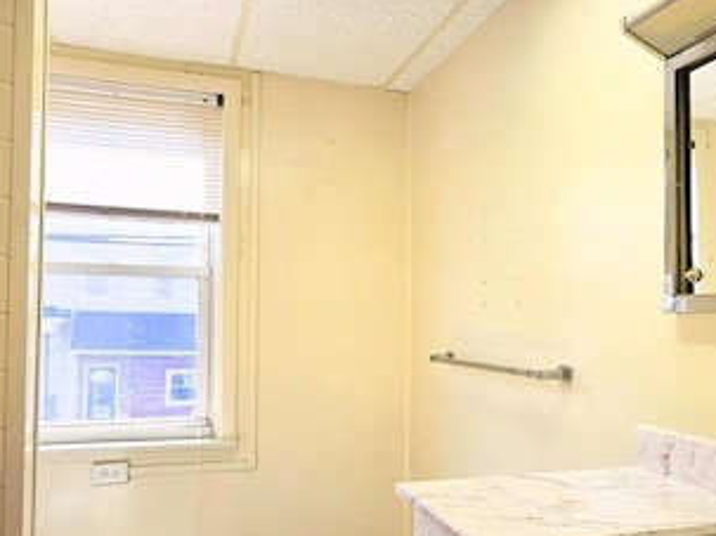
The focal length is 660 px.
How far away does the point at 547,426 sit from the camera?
1825mm

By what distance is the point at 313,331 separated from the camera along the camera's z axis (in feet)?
9.46

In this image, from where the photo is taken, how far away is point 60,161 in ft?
8.87

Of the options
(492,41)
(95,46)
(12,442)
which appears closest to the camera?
(12,442)

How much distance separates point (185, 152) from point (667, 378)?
2.13 metres

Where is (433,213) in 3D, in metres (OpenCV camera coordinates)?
(0.33, -0.22, 2.73)

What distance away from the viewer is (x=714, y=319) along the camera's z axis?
1254 mm

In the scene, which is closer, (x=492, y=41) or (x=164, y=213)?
(x=492, y=41)

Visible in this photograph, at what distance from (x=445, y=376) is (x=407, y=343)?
0.42m

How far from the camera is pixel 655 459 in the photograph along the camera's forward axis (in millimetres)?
1340

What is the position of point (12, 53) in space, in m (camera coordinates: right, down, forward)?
(-0.58, -0.36, 1.23)

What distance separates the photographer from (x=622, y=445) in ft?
4.89

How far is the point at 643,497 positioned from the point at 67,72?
253 centimetres

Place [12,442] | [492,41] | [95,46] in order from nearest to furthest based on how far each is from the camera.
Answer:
[12,442]
[492,41]
[95,46]

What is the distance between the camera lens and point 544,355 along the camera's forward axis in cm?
185

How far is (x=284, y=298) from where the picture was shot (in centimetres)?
286

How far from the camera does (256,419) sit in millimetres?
2787

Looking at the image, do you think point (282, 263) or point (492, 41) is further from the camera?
point (282, 263)

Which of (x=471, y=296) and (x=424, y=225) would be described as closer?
(x=471, y=296)

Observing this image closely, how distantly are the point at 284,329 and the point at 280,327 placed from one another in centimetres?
2

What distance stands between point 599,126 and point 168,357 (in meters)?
1.95

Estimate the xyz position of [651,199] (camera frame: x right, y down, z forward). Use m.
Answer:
(0.66, -0.15, 1.43)

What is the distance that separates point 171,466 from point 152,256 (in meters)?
0.85
